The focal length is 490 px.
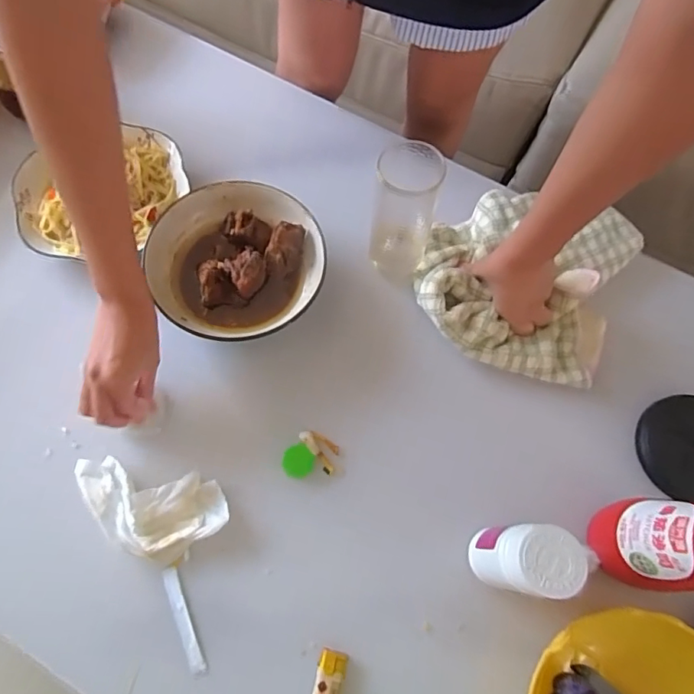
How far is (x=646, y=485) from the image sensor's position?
19.73 inches

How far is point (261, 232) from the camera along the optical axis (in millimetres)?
535

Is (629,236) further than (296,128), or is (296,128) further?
(296,128)

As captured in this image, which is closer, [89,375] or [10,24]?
[10,24]

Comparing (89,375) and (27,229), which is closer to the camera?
(89,375)

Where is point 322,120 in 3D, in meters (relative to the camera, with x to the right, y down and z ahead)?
(-0.041, -0.348, 0.772)

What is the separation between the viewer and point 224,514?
0.441 meters

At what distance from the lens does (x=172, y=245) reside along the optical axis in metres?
0.529

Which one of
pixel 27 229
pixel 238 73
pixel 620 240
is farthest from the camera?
pixel 238 73

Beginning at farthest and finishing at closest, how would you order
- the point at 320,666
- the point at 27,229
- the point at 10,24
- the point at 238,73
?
the point at 238,73 → the point at 27,229 → the point at 320,666 → the point at 10,24

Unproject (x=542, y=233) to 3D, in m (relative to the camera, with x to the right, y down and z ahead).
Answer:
(0.158, -0.092, 0.418)

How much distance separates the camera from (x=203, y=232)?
546 mm

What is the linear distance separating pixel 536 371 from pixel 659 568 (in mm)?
203

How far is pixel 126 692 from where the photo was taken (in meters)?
0.393

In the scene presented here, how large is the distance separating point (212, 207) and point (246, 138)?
27.6cm

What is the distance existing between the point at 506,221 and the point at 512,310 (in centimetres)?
11.3

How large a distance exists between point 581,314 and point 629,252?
0.099 meters

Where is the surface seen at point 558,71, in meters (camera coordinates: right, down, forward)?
(0.317, -0.417, 0.793)

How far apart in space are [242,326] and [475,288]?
0.254 meters

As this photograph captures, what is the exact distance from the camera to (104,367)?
1.355ft

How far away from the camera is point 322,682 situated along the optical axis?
40.3 centimetres

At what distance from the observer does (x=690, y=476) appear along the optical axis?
0.497 metres

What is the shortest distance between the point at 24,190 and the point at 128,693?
53.0 centimetres
